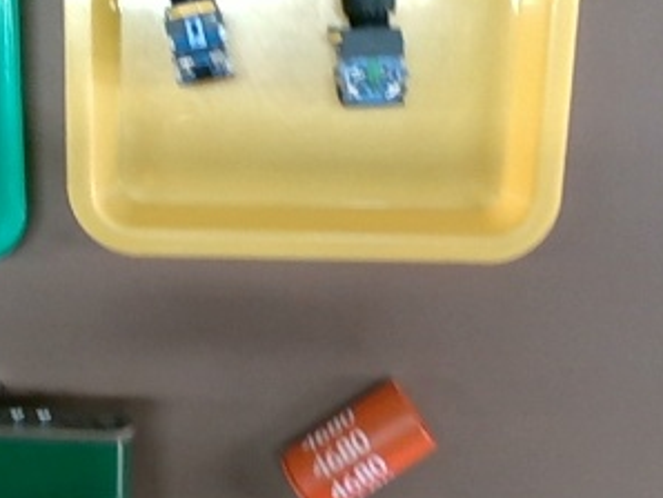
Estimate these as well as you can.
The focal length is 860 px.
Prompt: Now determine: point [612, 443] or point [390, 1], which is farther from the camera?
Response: point [612, 443]

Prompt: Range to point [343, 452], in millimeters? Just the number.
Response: 489

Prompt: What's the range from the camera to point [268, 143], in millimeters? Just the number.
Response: 478

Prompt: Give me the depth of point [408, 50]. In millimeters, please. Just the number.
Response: 473

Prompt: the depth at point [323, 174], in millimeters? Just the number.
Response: 485

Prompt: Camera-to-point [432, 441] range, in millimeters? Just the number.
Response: 497

